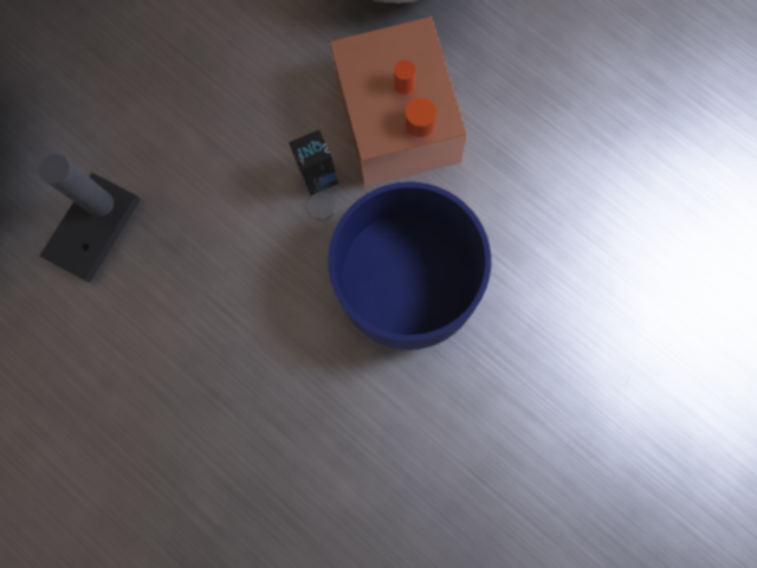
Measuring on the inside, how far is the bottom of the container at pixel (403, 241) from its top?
0.05 m
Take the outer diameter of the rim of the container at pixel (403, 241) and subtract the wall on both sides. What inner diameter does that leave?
0.09 m
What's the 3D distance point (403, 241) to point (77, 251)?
0.22 m
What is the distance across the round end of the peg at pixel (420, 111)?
0.02 m
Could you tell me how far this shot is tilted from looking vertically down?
12°
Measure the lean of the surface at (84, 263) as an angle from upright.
89°
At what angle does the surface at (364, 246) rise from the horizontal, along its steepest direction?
0°
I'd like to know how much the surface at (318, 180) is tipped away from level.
90°
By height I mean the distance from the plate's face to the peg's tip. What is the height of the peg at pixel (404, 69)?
0.02 m
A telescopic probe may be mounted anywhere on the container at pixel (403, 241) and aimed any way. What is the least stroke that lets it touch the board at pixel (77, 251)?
0.14 m
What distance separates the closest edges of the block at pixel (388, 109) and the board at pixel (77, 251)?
0.15 m
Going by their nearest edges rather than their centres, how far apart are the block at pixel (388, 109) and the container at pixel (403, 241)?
0.02 m
